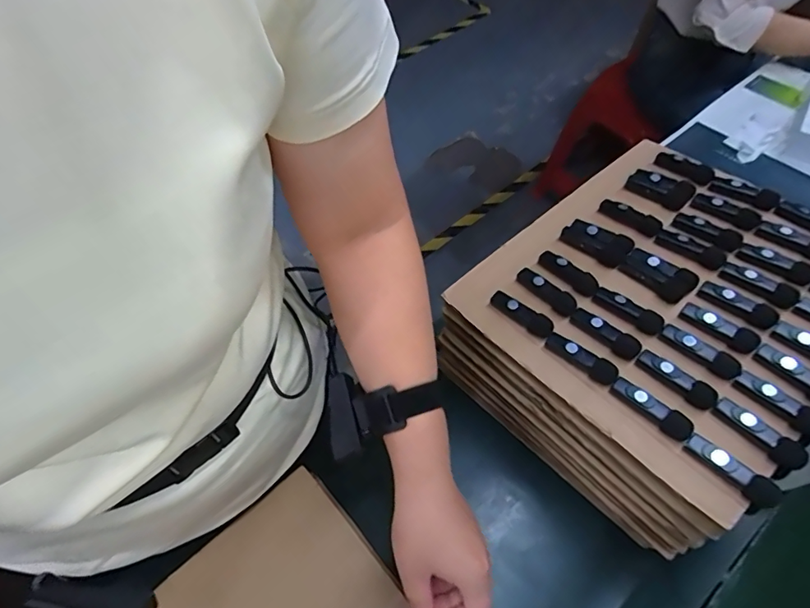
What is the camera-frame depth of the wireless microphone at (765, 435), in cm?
36.8
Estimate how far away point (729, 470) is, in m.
0.347
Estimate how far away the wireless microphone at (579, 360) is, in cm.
42.0
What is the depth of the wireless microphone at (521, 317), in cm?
45.2
